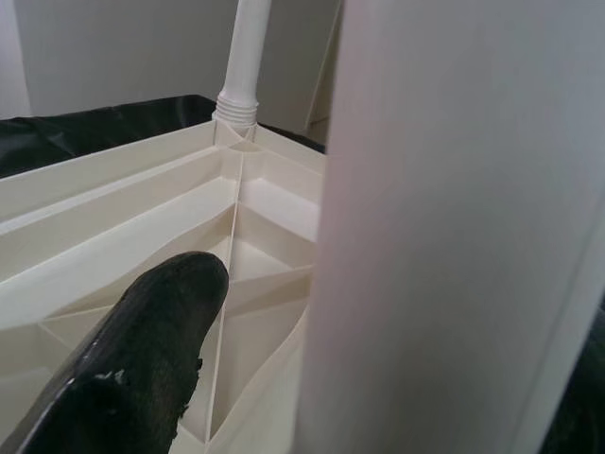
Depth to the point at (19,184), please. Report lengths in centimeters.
Approx. 25.1 centimeters.
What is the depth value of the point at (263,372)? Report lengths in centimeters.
Approx. 20.6 centimeters.
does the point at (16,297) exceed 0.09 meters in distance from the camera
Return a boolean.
True
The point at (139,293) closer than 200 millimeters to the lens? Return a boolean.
True
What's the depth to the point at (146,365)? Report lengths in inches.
Approx. 2.4 inches.
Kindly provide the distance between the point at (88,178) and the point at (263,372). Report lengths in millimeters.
Approx. 200 millimeters.
